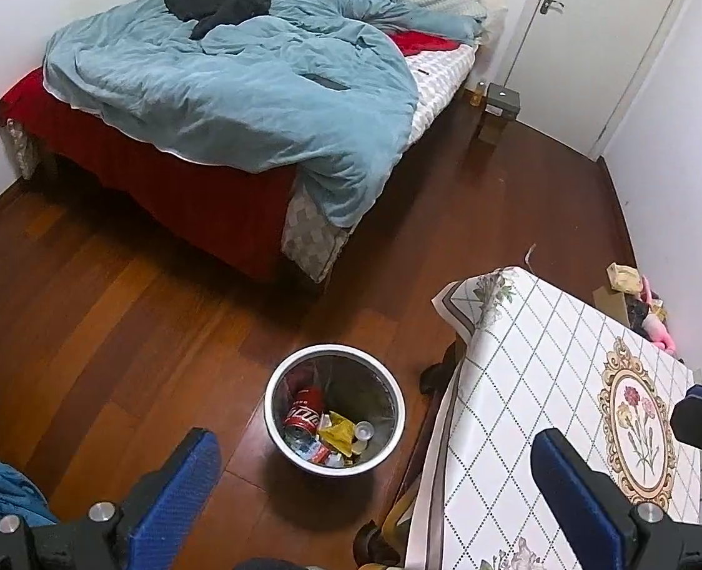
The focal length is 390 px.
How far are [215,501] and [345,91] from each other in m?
1.016

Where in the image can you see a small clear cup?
(365,430)

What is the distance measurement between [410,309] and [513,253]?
1.876 ft

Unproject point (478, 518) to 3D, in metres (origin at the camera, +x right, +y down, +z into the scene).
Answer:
(0.159, 0.295, 0.398)

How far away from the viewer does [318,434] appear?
29.05 inches

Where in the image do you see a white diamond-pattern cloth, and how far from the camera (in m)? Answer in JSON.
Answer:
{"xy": [545, 371], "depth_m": 0.559}

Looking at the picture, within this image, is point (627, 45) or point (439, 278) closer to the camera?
point (439, 278)

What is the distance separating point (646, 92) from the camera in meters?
1.714

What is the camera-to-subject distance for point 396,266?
4.112 feet

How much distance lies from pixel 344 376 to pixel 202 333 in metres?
0.462

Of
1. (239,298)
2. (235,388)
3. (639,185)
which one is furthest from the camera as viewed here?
(639,185)

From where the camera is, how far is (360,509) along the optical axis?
2.509ft

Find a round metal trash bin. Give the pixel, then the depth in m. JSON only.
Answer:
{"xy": [280, 383], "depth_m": 0.669}

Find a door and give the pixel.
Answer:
(608, 9)

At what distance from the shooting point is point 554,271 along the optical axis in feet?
4.590

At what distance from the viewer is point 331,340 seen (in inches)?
40.82

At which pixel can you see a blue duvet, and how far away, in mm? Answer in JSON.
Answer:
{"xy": [245, 83], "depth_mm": 728}

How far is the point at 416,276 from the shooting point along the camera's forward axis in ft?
4.054

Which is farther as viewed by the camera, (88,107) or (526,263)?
(526,263)

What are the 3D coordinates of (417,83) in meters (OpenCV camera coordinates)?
(0.217, -0.699, 1.173)

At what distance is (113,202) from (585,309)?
155.2 centimetres

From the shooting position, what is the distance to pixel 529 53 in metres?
2.017

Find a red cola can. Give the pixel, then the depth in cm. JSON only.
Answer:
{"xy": [306, 408], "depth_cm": 71.1}
